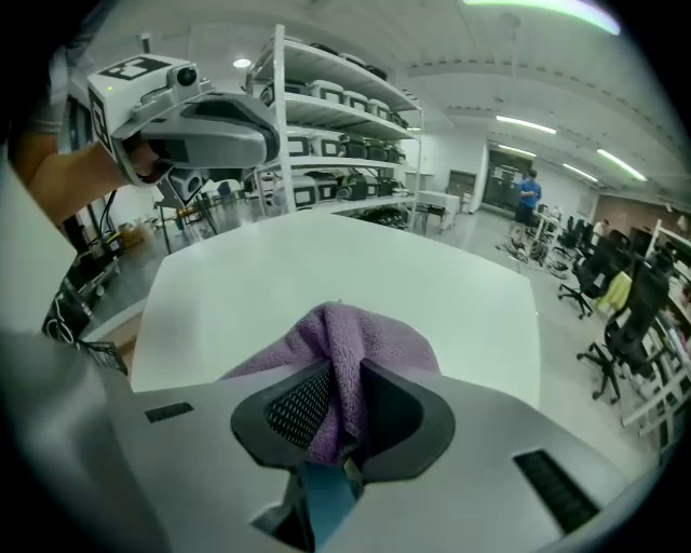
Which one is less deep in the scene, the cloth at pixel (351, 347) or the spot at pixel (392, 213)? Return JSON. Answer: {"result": "cloth at pixel (351, 347)"}
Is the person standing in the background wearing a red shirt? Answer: No, the person standing in the background is wearing a blue shirt.
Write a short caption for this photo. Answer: Gripper holding a purple cloth over a white table
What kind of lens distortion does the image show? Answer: Wide fisheye distortion with dark corners
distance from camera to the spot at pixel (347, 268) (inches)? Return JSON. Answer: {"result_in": 10.6}
